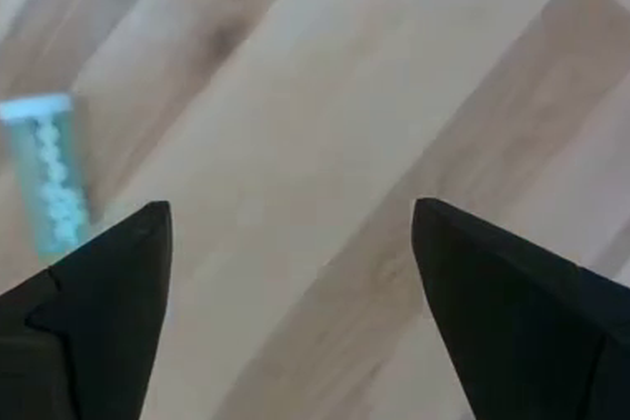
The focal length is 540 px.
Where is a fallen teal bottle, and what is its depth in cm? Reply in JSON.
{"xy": [52, 173], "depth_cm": 20.6}
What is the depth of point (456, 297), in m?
0.088
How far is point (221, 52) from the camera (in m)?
0.222
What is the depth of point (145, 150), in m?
0.224
